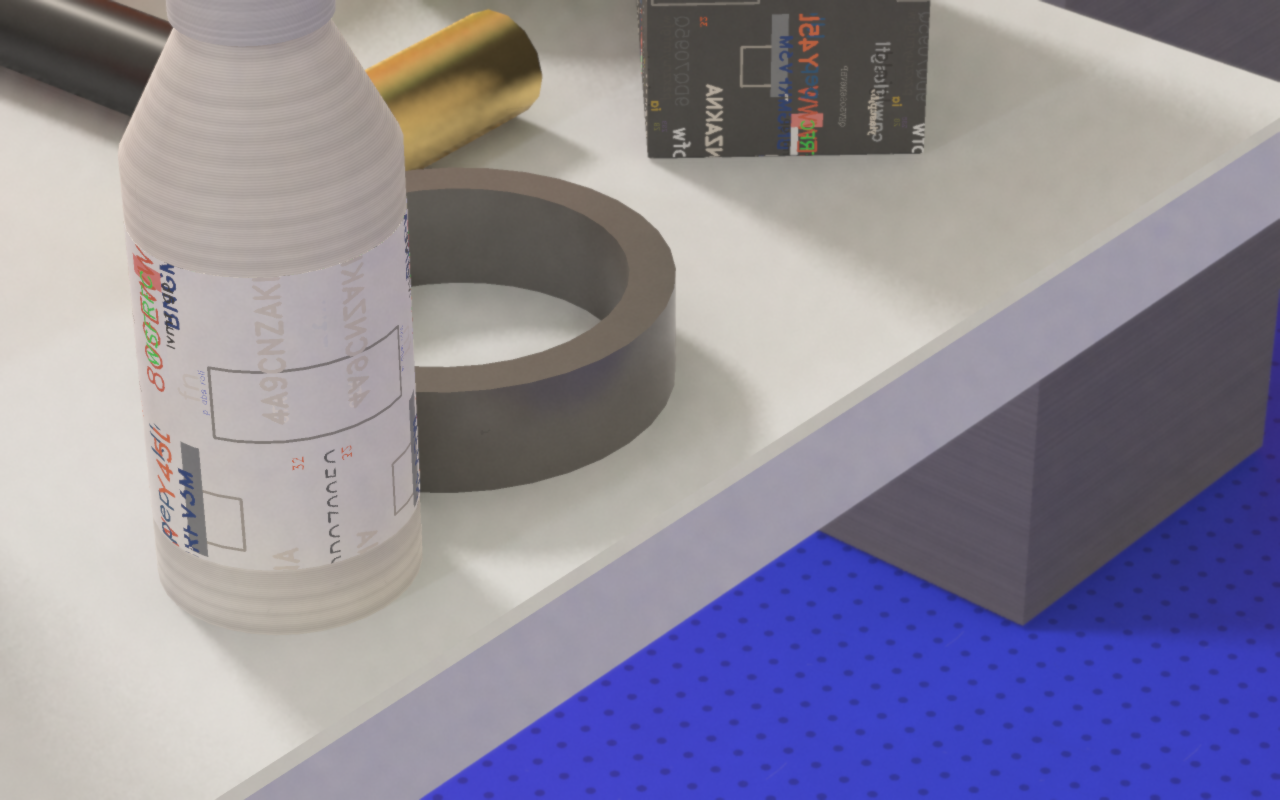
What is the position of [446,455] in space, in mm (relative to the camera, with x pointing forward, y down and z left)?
(680, 11, 39)

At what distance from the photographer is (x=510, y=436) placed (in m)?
0.680

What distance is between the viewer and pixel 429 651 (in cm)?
63.8

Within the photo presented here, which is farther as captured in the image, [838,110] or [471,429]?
[838,110]

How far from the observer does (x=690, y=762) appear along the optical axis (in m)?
2.043

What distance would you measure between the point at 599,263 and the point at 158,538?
0.132 metres

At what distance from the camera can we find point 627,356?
2.259 ft

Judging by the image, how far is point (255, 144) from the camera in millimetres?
594

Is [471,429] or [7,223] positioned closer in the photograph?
[471,429]

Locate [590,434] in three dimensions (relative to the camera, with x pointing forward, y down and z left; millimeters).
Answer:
(690, 7, 10)

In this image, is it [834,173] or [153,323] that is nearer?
[153,323]

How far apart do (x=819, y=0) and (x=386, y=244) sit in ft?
0.669

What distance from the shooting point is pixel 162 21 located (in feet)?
2.678

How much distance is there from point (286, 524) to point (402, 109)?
6.99 inches

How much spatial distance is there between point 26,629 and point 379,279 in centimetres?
10.0

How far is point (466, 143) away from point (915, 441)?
0.141 meters

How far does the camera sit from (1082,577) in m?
2.196

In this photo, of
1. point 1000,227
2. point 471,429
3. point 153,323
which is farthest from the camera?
point 1000,227

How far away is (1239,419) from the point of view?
2.293 metres

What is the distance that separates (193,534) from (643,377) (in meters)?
0.109

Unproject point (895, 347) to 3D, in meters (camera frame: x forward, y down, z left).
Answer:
(0.733, -0.011, -0.055)

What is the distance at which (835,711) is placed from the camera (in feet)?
6.843

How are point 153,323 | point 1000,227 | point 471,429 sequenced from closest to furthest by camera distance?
point 153,323 < point 471,429 < point 1000,227
